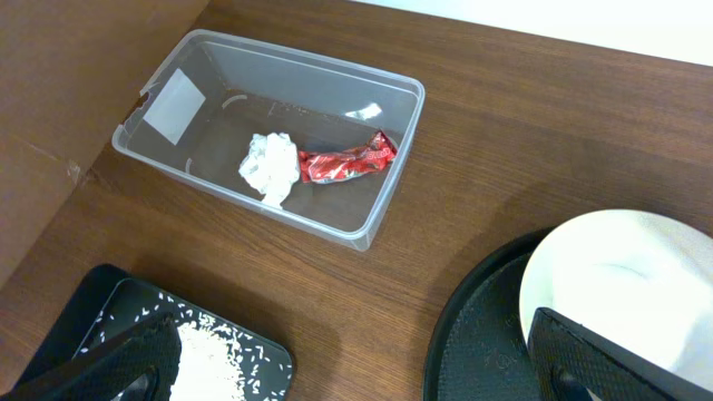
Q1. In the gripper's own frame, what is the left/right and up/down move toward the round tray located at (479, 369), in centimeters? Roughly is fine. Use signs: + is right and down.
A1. 12, 23

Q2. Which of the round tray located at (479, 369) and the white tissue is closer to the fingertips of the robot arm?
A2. round tray

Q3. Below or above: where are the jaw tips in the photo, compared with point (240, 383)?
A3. above

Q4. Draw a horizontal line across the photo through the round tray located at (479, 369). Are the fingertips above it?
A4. yes

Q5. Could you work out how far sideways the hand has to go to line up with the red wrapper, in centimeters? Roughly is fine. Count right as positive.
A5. -2

